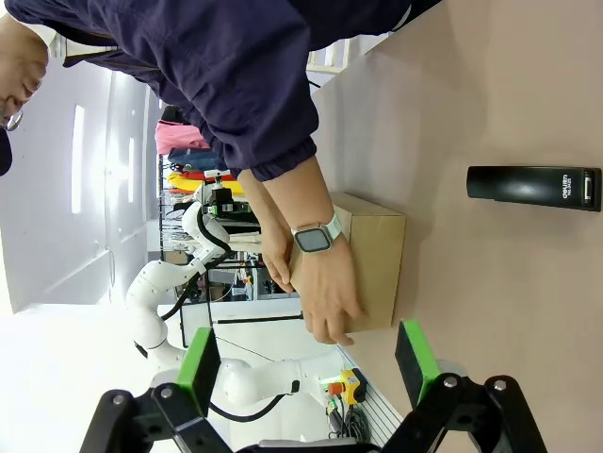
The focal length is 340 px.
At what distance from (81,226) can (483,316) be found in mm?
3767

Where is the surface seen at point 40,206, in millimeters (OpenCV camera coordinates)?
(-2158, -221, 2215)

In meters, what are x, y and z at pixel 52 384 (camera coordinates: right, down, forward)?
(-1.700, 1.028, 1.695)

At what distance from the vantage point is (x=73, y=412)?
1667 millimetres

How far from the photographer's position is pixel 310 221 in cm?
40.9

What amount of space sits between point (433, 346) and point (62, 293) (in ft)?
10.475

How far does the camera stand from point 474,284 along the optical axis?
329 millimetres

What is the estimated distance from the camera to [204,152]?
208.6cm

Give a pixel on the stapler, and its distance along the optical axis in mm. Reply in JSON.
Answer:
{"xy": [533, 188], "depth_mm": 209}

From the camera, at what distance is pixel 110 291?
12.725 feet

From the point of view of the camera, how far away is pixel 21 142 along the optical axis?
1.839 meters

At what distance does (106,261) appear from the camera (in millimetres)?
3854

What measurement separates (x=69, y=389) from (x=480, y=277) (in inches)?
97.07

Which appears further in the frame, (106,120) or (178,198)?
(106,120)

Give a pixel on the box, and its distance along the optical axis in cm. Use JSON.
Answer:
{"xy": [376, 255], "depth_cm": 46.4}

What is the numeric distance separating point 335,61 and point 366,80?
2.389 meters

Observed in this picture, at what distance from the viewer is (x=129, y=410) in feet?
0.285

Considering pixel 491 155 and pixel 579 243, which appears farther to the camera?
pixel 491 155

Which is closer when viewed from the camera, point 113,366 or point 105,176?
point 113,366
